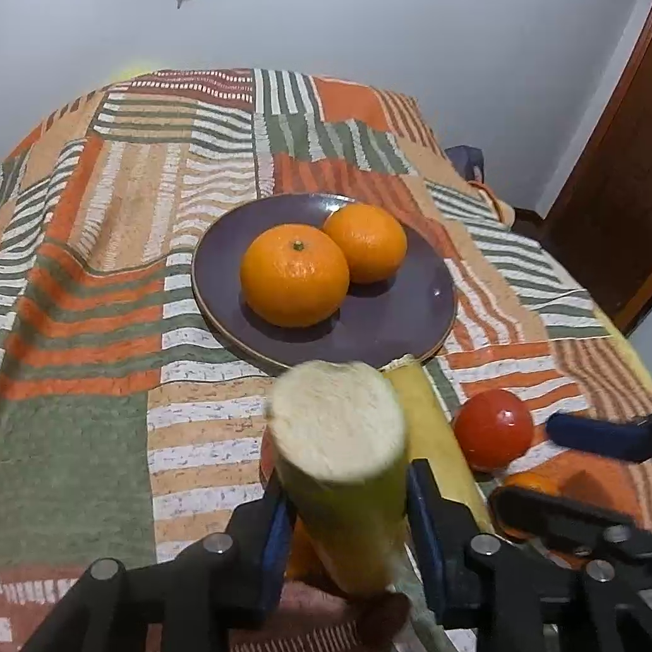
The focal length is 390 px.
> If the small orange @ (295, 276) were nudged slightly to the left from the camera's view, would the small orange @ (295, 276) and the red fruit @ (491, 424) end up further apart or closer together?
further apart
> Suppose a gust pushed the red fruit @ (491, 424) leftward in the camera's view. Would that bring it nearer to the small orange @ (295, 276) side to side?
yes
> If the photo is cropped starting at the lower edge, would the small orange @ (295, 276) be removed before the red fruit @ (491, 424)?
no
